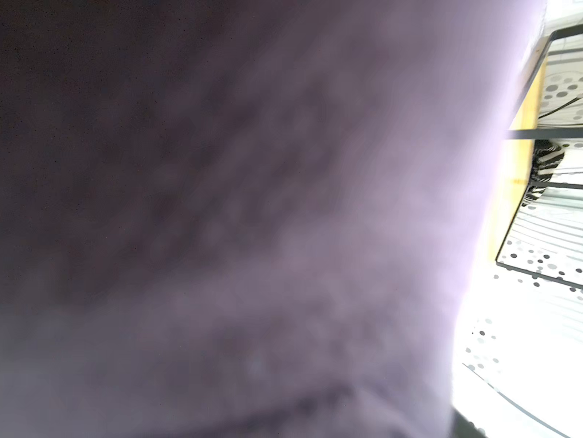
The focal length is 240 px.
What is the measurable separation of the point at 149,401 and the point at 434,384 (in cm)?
8.7

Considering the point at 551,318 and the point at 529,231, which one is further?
the point at 529,231

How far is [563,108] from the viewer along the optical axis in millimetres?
503

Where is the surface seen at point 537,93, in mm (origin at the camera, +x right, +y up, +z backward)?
(388, 186, -421)

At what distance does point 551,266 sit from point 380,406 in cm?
80.5

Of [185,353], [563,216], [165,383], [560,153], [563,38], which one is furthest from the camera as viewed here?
[563,216]

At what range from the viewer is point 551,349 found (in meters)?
0.566

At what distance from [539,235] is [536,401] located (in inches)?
14.08

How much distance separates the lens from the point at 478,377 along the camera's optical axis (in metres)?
0.602

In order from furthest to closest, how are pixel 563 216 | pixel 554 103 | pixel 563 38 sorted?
pixel 563 216, pixel 554 103, pixel 563 38

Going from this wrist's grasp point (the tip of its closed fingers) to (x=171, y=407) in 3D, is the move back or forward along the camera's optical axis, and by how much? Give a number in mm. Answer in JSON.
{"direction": "back", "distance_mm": 19}

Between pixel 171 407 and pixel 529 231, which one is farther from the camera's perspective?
pixel 529 231

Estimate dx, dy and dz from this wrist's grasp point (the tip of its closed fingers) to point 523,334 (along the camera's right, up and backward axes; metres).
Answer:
(0.527, -0.193, -0.502)

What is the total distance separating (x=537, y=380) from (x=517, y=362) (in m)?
0.038

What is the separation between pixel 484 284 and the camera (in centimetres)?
60.8

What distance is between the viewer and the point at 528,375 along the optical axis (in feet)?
1.852

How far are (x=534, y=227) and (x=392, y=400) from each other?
0.839 meters

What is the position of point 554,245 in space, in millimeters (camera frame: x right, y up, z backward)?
(631, -61, -647)

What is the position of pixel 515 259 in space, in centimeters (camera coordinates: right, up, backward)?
(56.2, -9.6, -67.0)

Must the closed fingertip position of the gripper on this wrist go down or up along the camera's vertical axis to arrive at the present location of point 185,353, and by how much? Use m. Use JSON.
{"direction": "up", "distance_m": 0.020}

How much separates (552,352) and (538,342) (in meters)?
0.023

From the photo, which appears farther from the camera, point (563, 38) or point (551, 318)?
point (551, 318)

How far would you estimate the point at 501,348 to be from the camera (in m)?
0.604

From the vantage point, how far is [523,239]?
26.84 inches

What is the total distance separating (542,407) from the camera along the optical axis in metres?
0.536

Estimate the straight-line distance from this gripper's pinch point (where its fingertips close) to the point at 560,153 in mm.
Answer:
781

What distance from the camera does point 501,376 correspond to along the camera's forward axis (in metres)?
0.583
